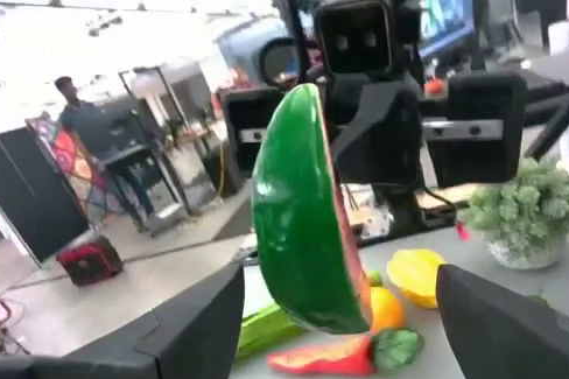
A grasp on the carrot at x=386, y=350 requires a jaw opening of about 3.7 centimetres.
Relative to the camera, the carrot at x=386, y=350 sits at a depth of 41.3 centimetres.
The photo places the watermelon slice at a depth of 10.8 centimetres.
